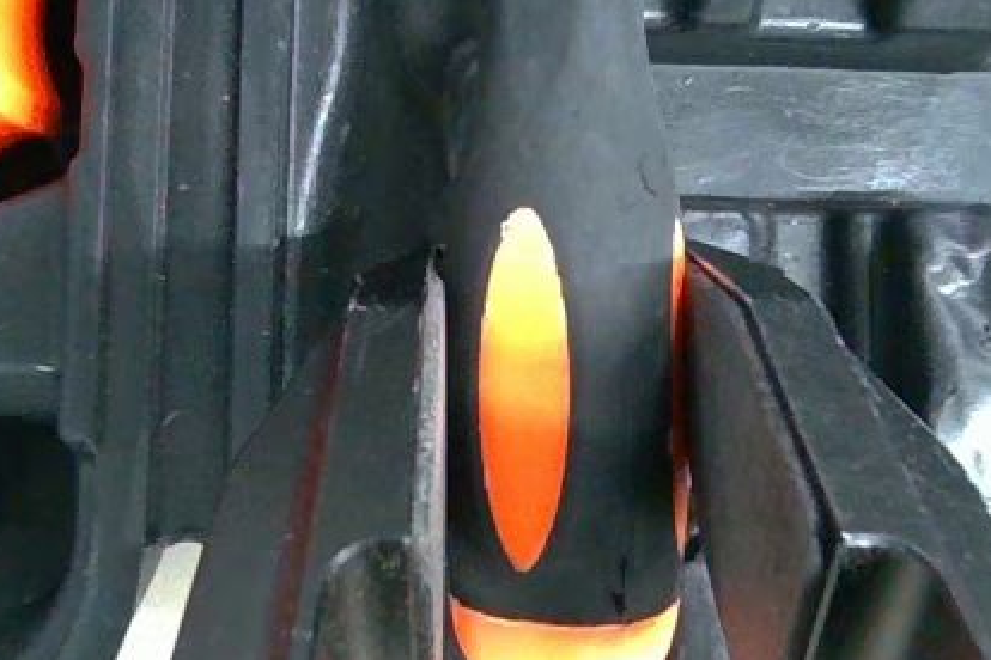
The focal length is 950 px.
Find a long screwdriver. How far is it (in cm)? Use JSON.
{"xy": [566, 371], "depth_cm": 8.2}
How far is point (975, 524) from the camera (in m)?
0.060
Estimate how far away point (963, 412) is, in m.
0.100
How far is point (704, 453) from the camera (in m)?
0.082
